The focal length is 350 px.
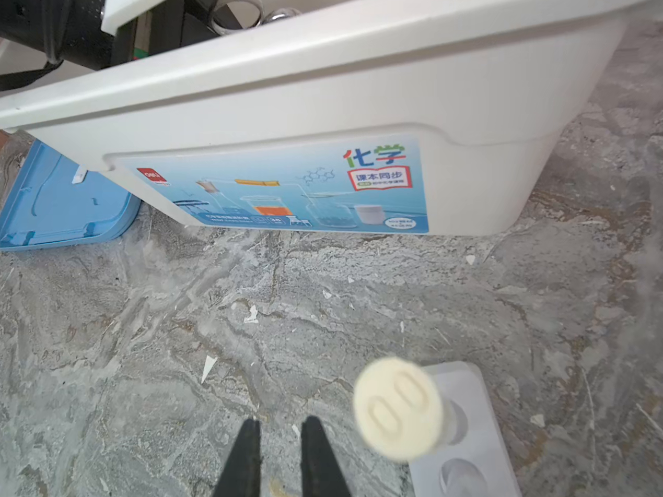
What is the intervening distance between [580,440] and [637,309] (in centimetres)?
6.9

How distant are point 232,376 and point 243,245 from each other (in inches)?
3.91

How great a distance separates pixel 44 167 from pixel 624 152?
1.986 feet

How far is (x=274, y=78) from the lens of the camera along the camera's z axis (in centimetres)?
12.1

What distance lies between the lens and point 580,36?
98 millimetres

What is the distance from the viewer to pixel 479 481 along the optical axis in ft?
0.498

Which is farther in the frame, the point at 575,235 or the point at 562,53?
the point at 575,235

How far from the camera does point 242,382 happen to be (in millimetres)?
245

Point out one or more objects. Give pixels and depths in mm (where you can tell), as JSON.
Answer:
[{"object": "marble bench", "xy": [127, 364], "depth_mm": 278}, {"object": "white bin", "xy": [291, 92], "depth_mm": 126}, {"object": "cream-capped clear tube", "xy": [398, 414]}]

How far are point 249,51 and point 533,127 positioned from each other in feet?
0.329

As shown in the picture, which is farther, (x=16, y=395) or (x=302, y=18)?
(x=16, y=395)

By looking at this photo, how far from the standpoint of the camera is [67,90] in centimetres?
13.4

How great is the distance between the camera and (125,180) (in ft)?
0.739

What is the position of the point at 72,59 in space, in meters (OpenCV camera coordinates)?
(-0.129, -0.088, 0.154)

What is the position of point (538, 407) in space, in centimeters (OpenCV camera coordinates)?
(10.3, 7.6, 19.9)

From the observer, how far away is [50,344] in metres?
0.311

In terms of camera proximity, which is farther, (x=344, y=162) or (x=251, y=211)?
(x=251, y=211)

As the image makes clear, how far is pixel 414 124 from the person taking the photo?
13.6 centimetres
